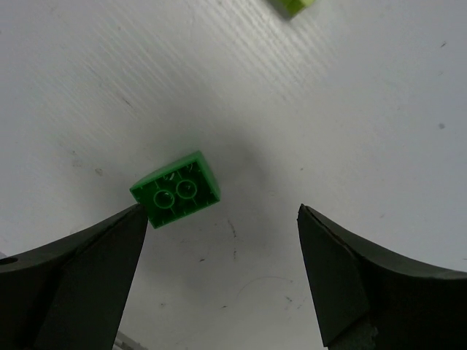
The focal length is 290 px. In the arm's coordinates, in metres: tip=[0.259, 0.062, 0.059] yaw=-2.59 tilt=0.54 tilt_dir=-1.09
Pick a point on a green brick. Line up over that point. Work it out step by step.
Green brick: at (176, 189)
Spot straight below the gripper: (221, 176)
Offset right in the picture: about -0.028 m
Offset up in the picture: about 0.000 m
Picture right, in the arm's axes = (cos(yaw), sin(yaw)) = (cos(-2.59), sin(-2.59)) = (-0.852, -0.524)
Picture up, in the arm's axes = (-sin(yaw), cos(yaw)) = (0.524, -0.852)
Move = offset right * picture right + offset up * picture up = -0.028 * (-0.852, -0.524) + 0.000 * (0.524, -0.852) = (0.024, 0.015) m
Goal = tip + move = (0.259, 0.062) + (0.024, 0.015) = (0.283, 0.077) m
Length of the move = sqrt(0.024^2 + 0.015^2) = 0.028 m
Lined up before the move (within 0.02 m)? 0.028 >= 0.02, so no
